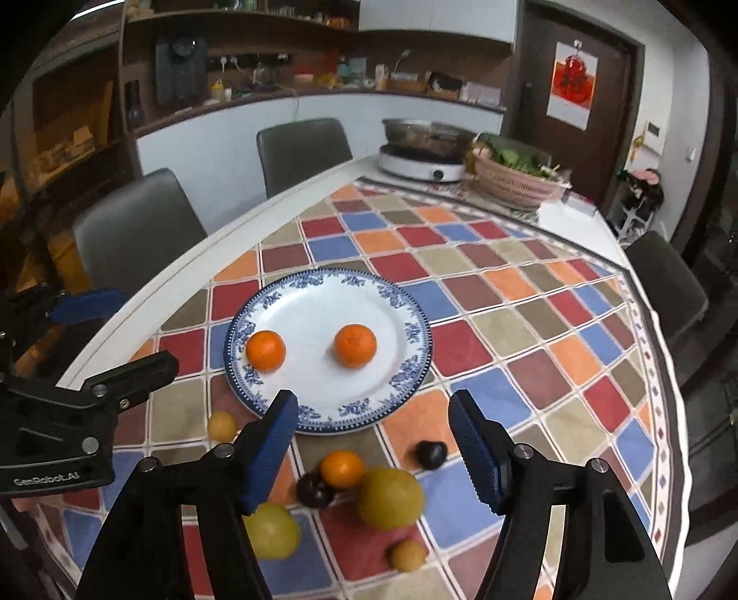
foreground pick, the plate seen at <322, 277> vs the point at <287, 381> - the point at <287, 381>
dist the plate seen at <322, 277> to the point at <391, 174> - 50.4 centimetres
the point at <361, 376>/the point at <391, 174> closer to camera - the point at <361, 376>
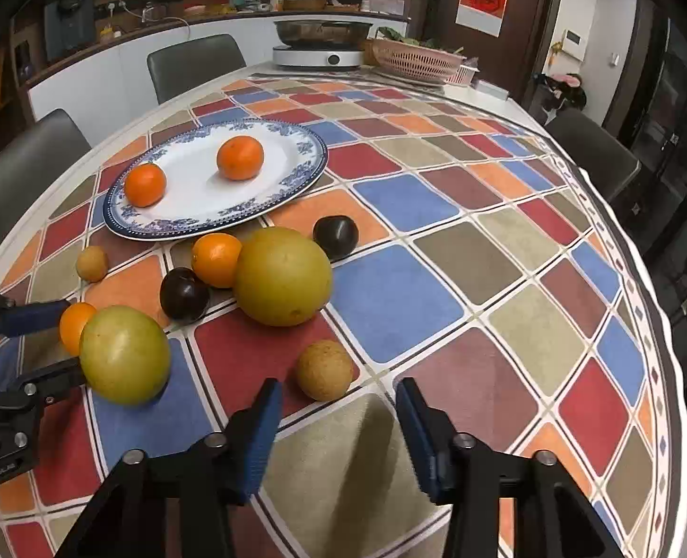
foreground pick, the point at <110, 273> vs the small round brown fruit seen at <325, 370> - the small round brown fruit seen at <325, 370>
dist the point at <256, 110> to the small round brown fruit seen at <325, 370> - 40.3 centimetres
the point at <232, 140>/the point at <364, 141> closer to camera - the point at <232, 140>
